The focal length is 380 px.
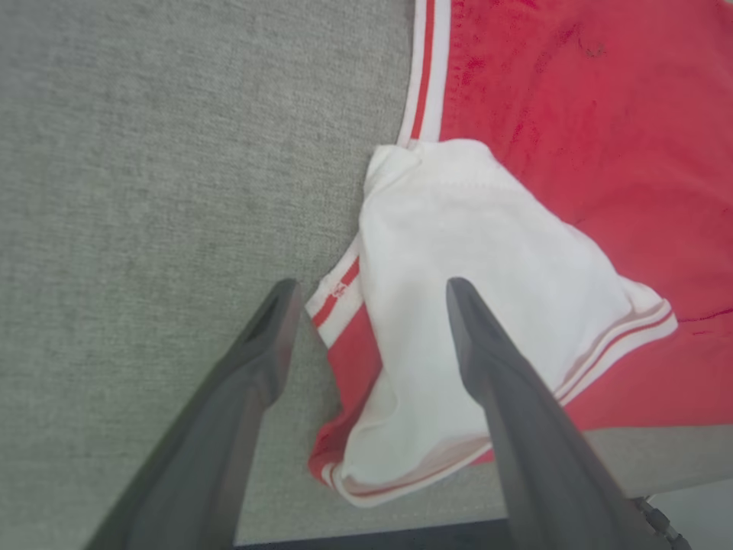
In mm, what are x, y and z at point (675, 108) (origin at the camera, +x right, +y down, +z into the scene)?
(173, -93, 193)

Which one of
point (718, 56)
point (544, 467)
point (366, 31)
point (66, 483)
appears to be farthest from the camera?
point (718, 56)

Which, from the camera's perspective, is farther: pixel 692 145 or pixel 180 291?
pixel 692 145

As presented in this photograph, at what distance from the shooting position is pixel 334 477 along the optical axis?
0.13 meters

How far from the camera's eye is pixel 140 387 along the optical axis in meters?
0.12

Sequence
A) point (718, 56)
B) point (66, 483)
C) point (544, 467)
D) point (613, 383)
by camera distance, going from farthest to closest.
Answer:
point (718, 56), point (613, 383), point (66, 483), point (544, 467)

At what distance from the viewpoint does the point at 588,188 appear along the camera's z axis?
0.17 m

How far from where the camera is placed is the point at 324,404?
0.14 meters

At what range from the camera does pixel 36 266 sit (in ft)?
0.36

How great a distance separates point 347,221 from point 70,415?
0.10 m

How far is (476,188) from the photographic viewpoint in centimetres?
13.5

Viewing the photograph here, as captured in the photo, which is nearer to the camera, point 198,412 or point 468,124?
point 198,412

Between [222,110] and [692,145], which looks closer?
[222,110]

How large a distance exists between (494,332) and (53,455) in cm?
13.0

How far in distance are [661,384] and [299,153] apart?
0.21 meters

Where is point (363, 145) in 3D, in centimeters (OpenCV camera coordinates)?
(-0.1, -4.8, 13.8)

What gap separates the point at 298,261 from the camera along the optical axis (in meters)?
0.13

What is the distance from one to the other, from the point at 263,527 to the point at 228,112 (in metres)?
0.14

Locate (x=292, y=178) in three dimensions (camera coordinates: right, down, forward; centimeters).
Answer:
(-2.6, -3.4, 13.1)

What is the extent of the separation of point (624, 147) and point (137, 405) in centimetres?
23.4

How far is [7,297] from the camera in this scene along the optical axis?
4.28 inches

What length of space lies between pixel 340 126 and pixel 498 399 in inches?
4.23

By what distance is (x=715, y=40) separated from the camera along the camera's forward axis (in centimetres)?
20.9
